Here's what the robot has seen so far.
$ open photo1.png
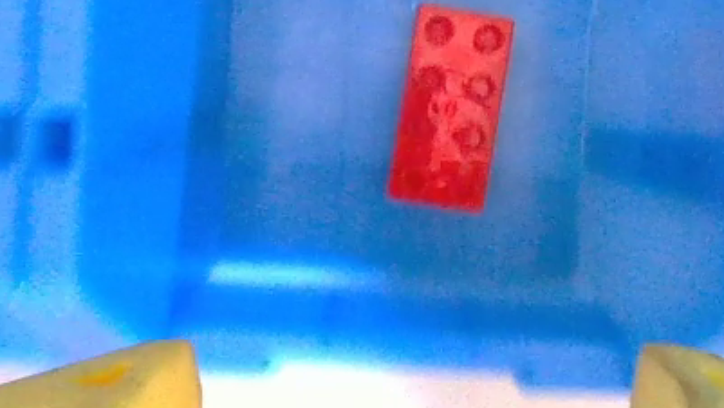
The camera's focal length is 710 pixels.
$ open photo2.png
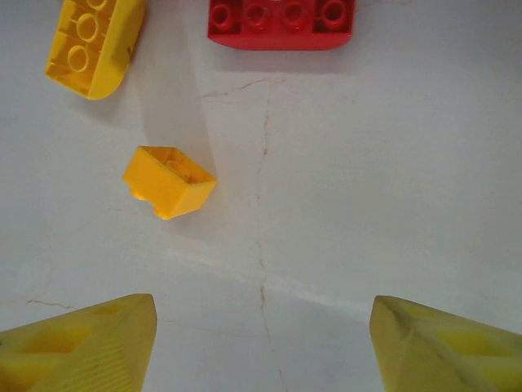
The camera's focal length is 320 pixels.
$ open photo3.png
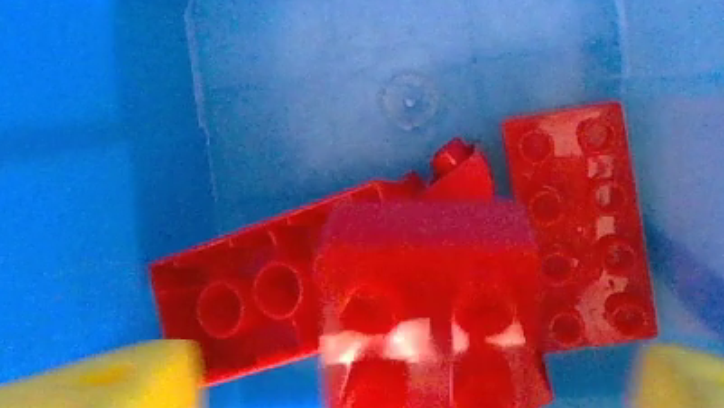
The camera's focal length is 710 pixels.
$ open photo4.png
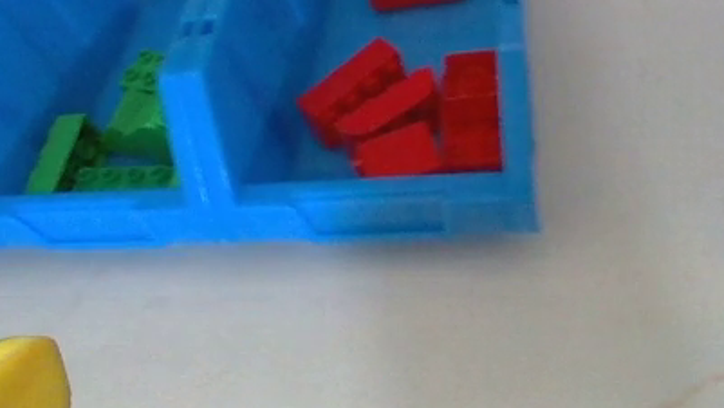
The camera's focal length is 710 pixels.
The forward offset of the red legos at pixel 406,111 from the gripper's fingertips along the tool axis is 27 cm.
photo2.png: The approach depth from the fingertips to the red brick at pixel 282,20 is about 8 cm.
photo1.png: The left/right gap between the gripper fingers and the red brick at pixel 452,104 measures 1 cm to the right.
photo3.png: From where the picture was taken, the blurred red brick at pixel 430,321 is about 11 cm away.
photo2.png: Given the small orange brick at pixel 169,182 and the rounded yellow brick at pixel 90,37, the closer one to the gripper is the small orange brick.
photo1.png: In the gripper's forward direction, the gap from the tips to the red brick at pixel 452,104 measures 14 cm.
